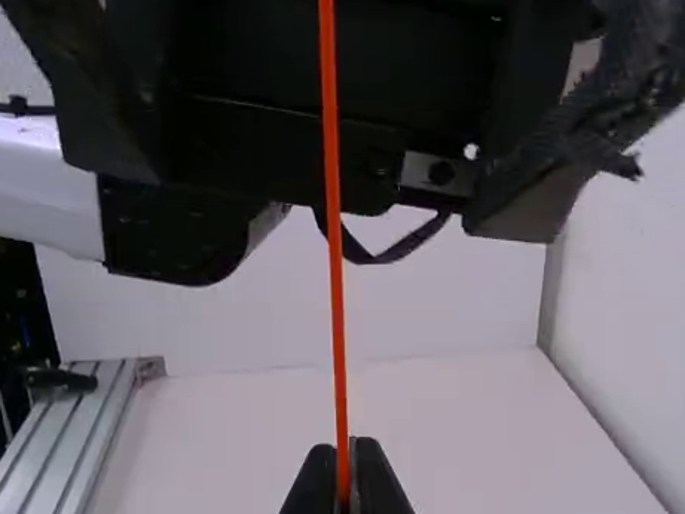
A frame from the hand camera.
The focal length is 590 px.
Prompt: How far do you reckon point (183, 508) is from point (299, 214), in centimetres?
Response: ~41.7 centimetres

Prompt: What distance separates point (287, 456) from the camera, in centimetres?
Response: ~75.4 centimetres

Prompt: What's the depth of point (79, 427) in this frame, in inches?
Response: ~30.0 inches

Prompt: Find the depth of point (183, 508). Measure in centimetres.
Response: ~67.5 centimetres

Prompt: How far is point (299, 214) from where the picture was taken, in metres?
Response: ~0.855 metres

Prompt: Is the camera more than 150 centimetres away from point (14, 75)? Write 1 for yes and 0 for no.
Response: 0

